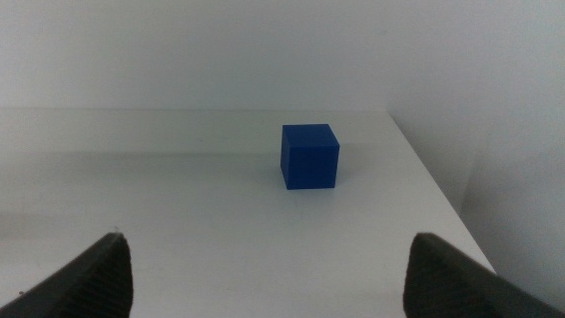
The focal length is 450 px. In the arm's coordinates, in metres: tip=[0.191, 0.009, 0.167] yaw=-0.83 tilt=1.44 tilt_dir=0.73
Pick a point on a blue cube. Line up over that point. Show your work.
Blue cube: at (310, 145)
Where the gripper would land: below the picture
Offset right in the picture ≈ 0.063 m
Offset up in the picture ≈ 0.308 m
Picture right, in the arm's axes = (cos(yaw), sin(yaw)) = (cos(-0.83), sin(-0.83)) = (0.675, -0.738)
Picture up, in the arm's axes = (-sin(yaw), cos(yaw)) = (0.738, 0.675)
Move = offset right * picture right + offset up * picture up = 0.063 * (0.675, -0.738) + 0.308 * (0.738, 0.675) = (0.270, 0.161) m
Goal = tip + move = (0.191, 0.009) + (0.270, 0.161) = (0.461, 0.170) m
Distance to move = sqrt(0.270^2 + 0.161^2) = 0.314 m
Lined up before the move (within 0.02 m)? 0.314 >= 0.02, so no
